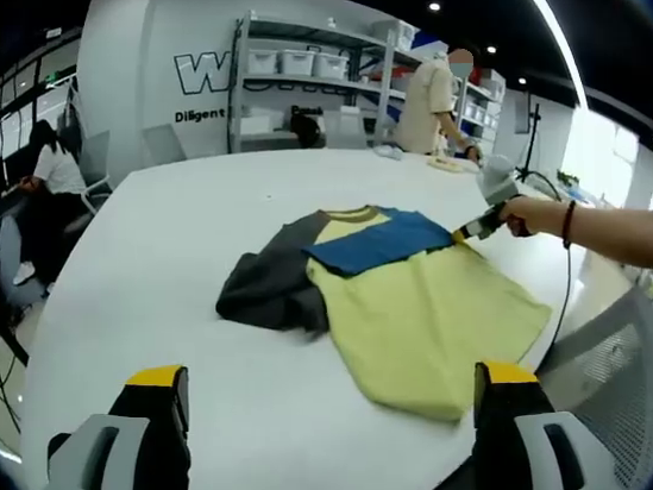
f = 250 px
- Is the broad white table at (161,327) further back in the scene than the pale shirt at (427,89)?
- No.
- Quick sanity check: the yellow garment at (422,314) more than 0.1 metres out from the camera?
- Yes.
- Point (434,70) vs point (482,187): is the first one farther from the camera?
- Yes.
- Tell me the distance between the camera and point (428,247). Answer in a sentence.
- The camera's distance to point (428,247) comes out to 0.421 metres.
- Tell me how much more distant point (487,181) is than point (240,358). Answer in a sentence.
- Point (487,181) sits deeper in the scene than point (240,358), by 0.125 metres.
